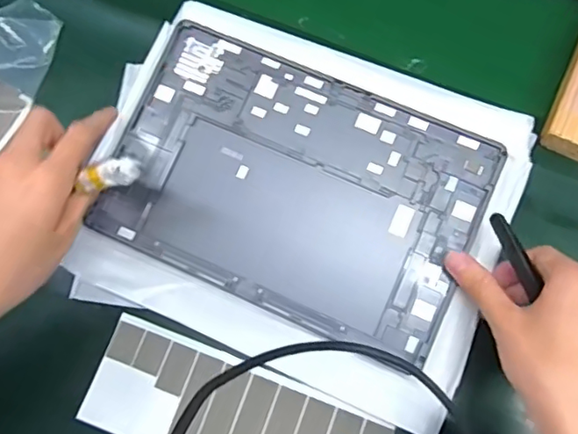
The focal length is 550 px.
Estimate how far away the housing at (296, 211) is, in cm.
39.1
